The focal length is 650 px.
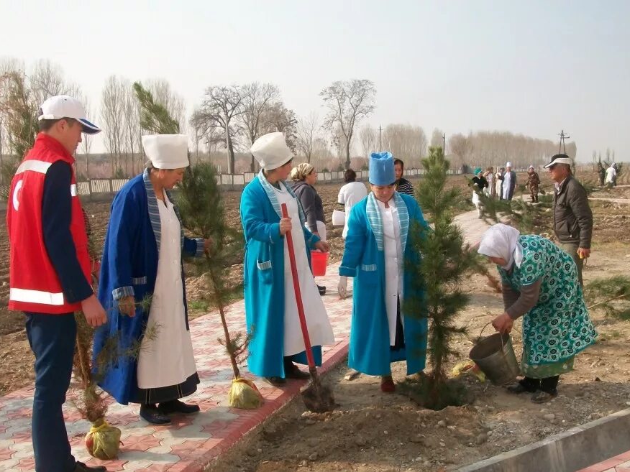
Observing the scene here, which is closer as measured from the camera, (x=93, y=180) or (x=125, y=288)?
(x=125, y=288)

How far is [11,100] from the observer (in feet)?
11.9

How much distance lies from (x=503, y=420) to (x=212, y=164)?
2.73 meters

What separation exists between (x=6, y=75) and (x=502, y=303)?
6.23 metres

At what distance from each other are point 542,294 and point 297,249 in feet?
5.94

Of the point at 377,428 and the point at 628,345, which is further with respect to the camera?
the point at 628,345

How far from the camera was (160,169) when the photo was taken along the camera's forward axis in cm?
408

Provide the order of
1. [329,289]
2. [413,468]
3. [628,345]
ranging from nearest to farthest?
[413,468]
[628,345]
[329,289]

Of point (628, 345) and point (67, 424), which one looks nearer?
point (67, 424)

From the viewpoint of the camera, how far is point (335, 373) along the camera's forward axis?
566 cm

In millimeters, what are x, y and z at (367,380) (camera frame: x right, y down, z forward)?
(441, 1209, 5452)

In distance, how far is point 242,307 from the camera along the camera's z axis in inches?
337

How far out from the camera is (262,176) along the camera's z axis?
196 inches

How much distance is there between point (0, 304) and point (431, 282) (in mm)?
7767

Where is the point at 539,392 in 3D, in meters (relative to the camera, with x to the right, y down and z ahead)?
(1.63, 1.14, 4.79)

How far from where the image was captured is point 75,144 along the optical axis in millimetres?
3355

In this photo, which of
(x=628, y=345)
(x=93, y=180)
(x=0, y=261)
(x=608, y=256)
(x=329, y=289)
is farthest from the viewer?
(x=93, y=180)

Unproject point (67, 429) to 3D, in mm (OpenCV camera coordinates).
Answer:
(-1620, 1273, 4218)

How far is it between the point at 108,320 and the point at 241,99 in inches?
2054

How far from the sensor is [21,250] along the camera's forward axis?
10.3 feet

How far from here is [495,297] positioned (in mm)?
8577

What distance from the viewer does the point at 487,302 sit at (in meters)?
8.22

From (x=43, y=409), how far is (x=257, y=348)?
6.61 ft
